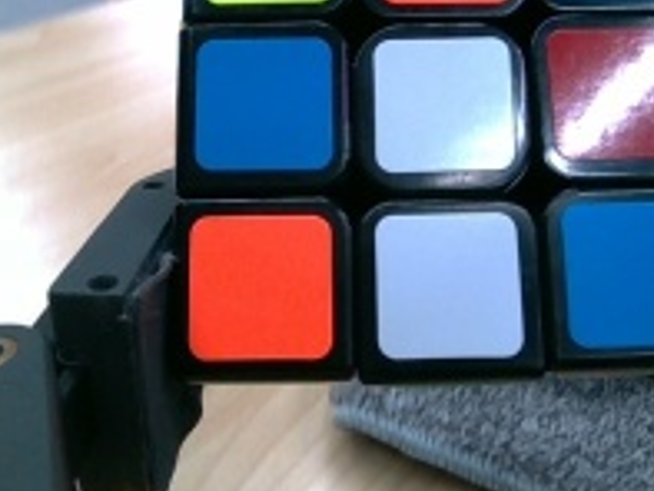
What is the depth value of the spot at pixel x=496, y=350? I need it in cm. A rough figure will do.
8 centimeters, roughly.

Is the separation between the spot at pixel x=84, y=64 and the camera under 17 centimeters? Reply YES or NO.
NO

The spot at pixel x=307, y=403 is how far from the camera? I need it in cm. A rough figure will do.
About 22 centimeters.

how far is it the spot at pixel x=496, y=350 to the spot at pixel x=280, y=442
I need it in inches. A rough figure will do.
~5 inches

